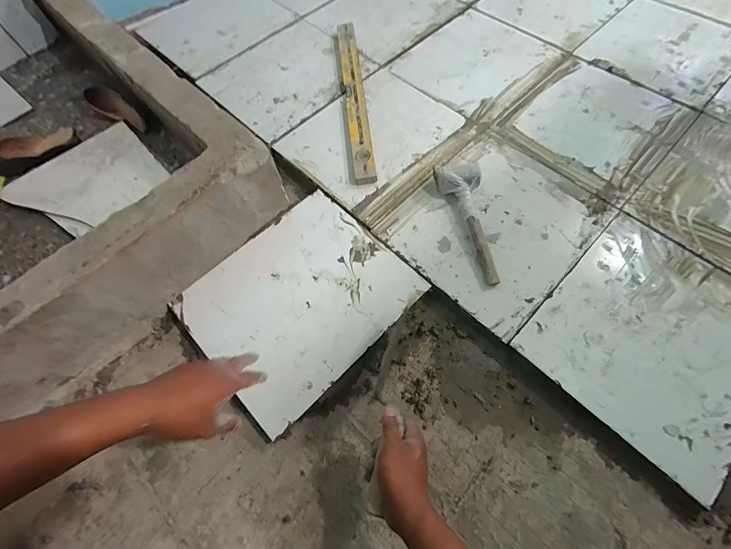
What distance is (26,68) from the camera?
1025 millimetres

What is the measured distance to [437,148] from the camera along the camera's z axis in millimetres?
834

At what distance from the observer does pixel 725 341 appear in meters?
0.60

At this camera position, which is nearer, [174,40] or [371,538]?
[371,538]

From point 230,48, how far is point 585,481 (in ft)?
4.50

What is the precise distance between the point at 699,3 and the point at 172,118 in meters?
1.50

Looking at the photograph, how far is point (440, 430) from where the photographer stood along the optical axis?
589mm

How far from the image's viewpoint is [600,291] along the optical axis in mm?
651

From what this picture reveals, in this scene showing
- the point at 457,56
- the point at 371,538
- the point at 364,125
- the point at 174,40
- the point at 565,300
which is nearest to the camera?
the point at 371,538

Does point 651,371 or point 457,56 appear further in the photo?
point 457,56

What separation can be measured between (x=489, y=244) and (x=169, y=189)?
60.8cm

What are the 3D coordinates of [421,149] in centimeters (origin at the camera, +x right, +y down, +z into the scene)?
(13.6, -30.4, 83.4)

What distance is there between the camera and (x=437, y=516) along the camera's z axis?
38.5cm

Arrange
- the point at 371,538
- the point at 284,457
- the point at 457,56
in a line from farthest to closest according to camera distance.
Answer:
1. the point at 457,56
2. the point at 284,457
3. the point at 371,538

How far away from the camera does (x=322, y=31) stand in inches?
41.11

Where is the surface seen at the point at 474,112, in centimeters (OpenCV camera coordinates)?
(27.9, -41.4, 87.8)

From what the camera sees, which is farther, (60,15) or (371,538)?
(60,15)

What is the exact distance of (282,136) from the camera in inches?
34.00

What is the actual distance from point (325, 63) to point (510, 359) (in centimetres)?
90.8

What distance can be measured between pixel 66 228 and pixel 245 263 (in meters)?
0.37

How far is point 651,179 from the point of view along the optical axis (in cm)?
75.5

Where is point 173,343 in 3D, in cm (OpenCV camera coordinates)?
(-38.1, 13.7, 68.4)

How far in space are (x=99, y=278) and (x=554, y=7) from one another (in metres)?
1.38
